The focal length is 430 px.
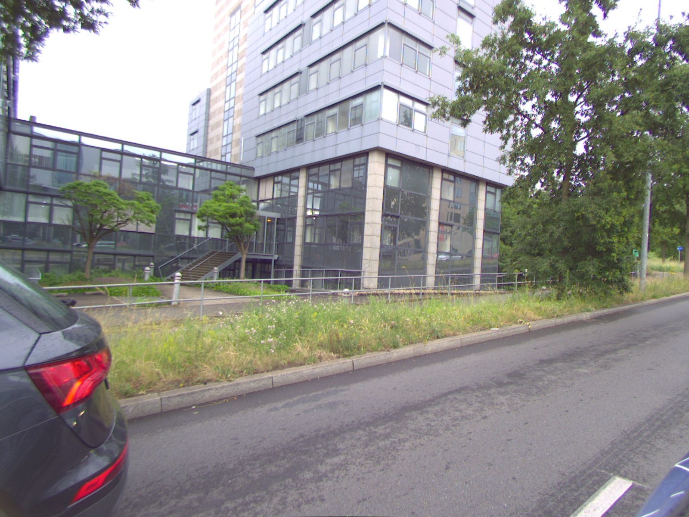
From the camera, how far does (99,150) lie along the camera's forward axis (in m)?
28.4

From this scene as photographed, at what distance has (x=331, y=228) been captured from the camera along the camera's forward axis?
3098cm

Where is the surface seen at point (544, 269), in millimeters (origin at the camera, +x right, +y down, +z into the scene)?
(5660, 283, 12105)

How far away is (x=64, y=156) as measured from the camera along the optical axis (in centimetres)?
3221

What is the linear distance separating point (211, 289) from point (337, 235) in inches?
321

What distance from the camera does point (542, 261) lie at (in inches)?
498

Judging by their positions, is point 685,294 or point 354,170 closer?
point 685,294

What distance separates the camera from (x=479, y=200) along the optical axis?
30.1m

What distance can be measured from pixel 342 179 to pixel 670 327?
70.2 feet

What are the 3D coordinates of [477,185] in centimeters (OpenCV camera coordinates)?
(937, -493, 3001)

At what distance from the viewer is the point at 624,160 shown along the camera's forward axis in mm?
12905

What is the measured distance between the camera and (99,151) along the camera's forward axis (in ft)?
93.3

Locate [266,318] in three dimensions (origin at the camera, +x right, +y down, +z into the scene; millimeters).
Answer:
(-1175, 868, 6449)

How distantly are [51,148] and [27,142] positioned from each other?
3.94 ft

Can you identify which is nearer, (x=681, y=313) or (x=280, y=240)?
(x=681, y=313)

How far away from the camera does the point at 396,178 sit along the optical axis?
988 inches

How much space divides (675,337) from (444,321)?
14.4ft

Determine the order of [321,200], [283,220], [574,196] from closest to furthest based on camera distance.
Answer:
[574,196] → [321,200] → [283,220]

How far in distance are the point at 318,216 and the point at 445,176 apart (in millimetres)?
9052

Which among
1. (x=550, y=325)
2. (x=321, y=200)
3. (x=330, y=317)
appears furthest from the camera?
(x=321, y=200)

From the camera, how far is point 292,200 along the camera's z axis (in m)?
31.3

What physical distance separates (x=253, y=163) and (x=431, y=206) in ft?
53.3

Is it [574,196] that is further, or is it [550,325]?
[574,196]
